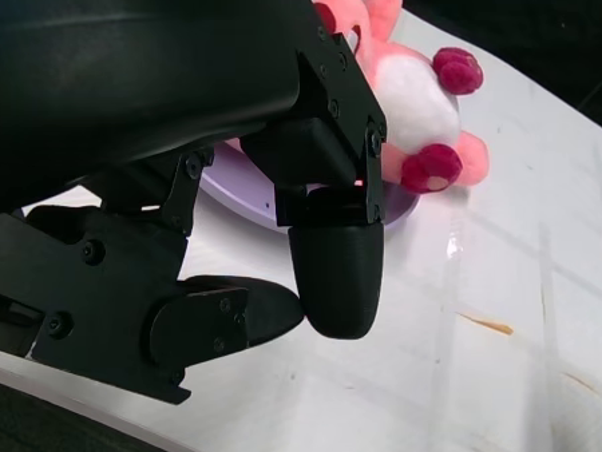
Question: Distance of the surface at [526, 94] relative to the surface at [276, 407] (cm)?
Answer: I'd say 53.9 cm.

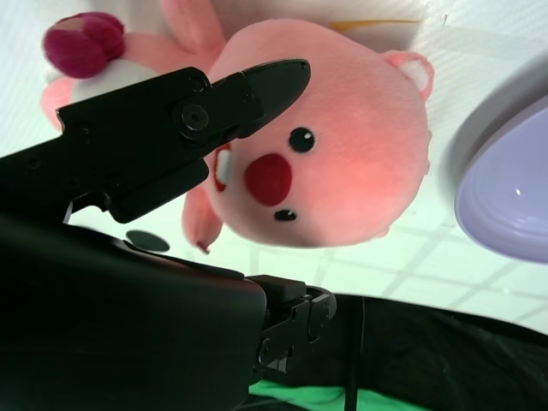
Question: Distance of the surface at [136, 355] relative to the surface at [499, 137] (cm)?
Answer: I'd say 23.3 cm.

